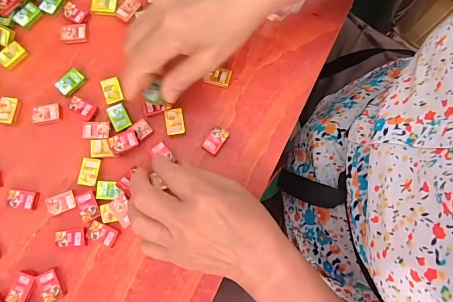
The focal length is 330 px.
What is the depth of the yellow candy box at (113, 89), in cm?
32.1
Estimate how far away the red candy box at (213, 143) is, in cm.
31.5
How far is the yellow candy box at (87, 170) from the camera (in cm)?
30.3
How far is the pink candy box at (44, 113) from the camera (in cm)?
31.5
